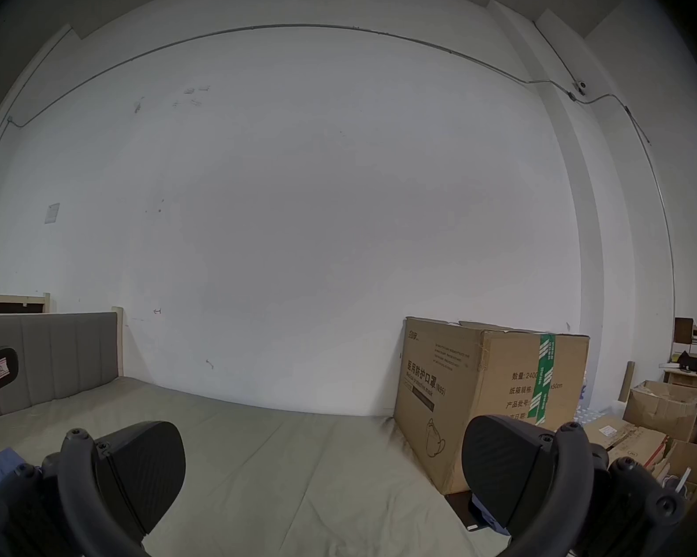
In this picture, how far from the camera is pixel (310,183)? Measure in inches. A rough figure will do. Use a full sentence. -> The distance between the lens and pixel (310,183) is 40 inches.
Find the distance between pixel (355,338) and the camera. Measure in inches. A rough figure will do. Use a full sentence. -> The camera sees pixel (355,338) at a depth of 39 inches.
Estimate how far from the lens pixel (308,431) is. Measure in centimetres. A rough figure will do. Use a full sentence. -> The camera sees pixel (308,431) at a depth of 79 centimetres.
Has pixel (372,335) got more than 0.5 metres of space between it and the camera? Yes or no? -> yes
